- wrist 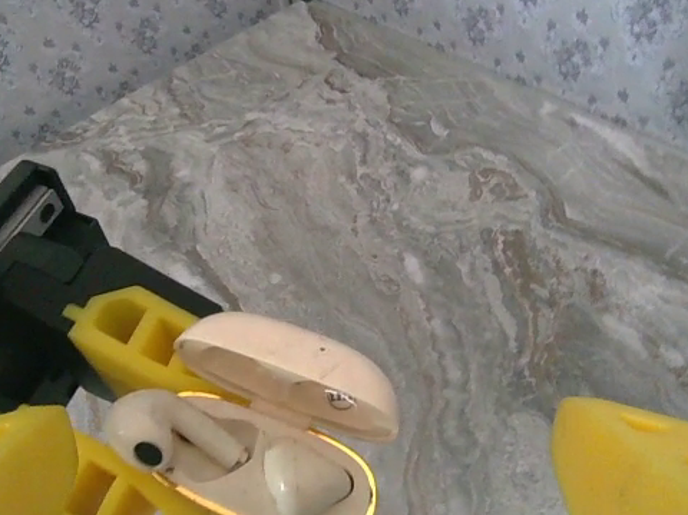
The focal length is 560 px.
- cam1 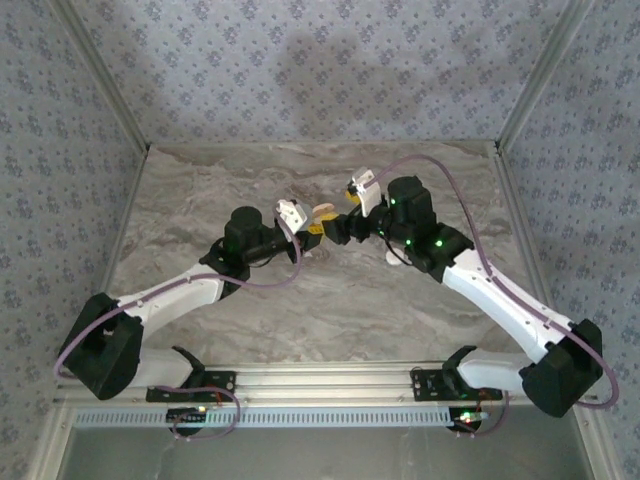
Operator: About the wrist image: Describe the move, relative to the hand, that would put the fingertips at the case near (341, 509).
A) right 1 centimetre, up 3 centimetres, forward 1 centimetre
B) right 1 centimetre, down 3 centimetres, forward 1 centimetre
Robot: B
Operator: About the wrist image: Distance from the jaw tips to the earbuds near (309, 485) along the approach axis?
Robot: 1 centimetre.
